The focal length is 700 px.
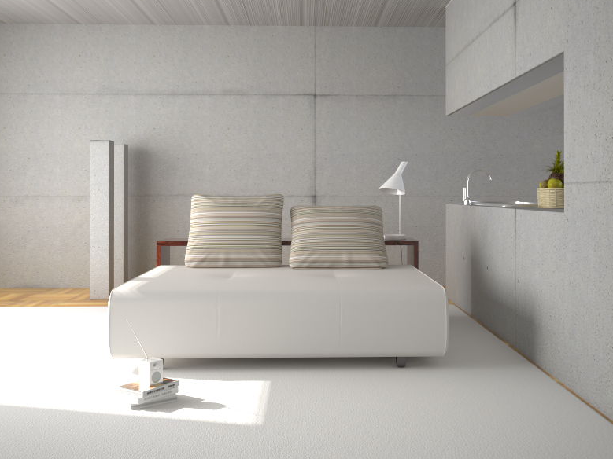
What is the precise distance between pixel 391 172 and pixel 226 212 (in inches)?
122

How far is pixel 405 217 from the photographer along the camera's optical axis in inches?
330

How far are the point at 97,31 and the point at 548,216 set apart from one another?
240 inches

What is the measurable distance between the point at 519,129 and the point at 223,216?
4278mm

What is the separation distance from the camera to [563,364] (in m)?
4.09

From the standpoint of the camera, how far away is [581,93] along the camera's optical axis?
147 inches

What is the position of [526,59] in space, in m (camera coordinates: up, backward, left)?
(1.17, -4.68, -1.51)

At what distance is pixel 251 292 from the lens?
4.44 m

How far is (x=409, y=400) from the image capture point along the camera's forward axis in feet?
12.5

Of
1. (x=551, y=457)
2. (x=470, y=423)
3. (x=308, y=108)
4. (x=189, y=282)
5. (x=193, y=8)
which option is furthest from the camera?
(x=308, y=108)

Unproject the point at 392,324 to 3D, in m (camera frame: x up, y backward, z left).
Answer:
(-0.60, -4.42, -0.54)

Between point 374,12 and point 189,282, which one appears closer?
point 189,282

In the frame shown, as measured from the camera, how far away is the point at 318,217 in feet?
19.1

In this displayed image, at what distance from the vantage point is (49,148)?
8334 millimetres

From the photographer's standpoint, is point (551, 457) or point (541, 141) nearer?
point (551, 457)

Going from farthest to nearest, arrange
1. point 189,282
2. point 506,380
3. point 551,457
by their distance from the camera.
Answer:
point 189,282 → point 506,380 → point 551,457

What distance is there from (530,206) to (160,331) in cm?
315

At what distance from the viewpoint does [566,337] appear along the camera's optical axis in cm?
404

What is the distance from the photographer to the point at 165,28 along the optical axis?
826 cm

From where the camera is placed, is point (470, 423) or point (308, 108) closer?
point (470, 423)

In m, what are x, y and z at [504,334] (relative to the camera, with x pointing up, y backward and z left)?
(-0.80, -5.31, -1.51)

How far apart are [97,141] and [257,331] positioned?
3.85m

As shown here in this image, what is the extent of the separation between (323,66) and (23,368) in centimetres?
508
